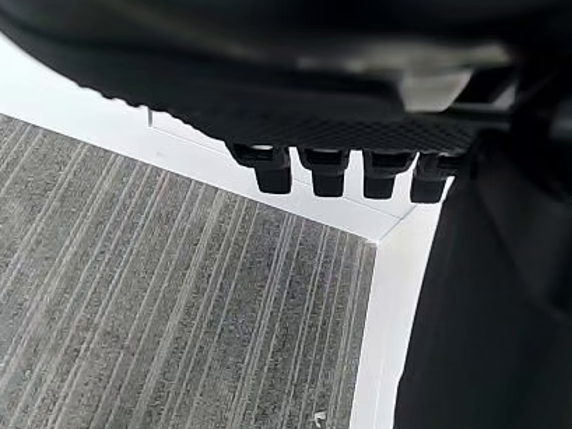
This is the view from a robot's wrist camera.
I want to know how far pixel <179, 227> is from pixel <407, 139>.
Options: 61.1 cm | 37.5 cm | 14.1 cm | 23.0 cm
61.1 cm
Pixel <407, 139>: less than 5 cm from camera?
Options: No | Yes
No
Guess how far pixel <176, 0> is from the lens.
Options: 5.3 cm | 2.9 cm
5.3 cm
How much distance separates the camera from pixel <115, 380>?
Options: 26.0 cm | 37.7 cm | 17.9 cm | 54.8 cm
54.8 cm
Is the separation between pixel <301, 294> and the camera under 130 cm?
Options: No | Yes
Yes
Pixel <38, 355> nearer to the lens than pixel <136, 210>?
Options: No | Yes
Yes
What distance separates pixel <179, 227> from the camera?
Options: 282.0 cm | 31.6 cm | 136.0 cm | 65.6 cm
65.6 cm
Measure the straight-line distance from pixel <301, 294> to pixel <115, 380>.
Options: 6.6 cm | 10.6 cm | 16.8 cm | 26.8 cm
26.8 cm
